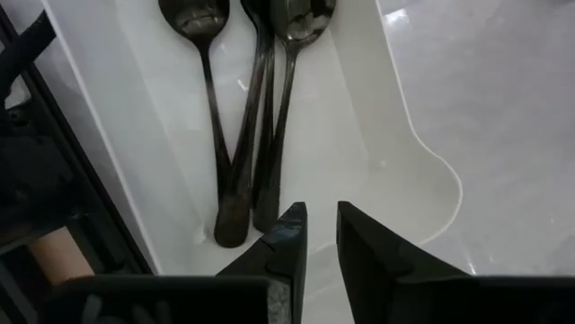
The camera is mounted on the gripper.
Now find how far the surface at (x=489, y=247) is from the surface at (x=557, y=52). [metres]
0.173 metres
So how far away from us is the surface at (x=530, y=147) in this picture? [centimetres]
24.5 centimetres
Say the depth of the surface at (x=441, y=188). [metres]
0.231 metres
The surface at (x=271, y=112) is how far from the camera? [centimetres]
19.1 centimetres
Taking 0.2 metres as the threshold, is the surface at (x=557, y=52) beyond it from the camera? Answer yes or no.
yes
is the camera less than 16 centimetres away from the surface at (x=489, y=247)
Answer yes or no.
no
